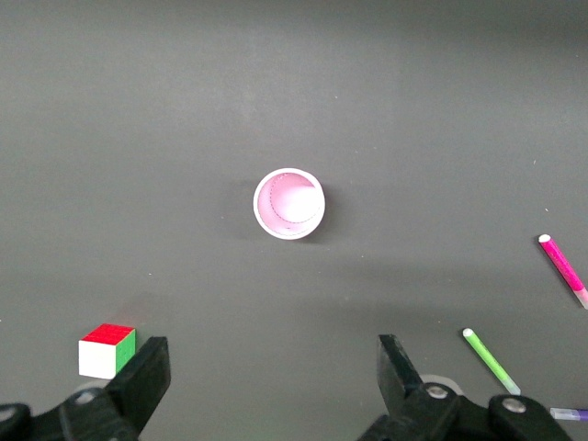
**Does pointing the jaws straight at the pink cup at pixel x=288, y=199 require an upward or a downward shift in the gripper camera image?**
Up

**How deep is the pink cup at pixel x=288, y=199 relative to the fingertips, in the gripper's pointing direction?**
381 mm

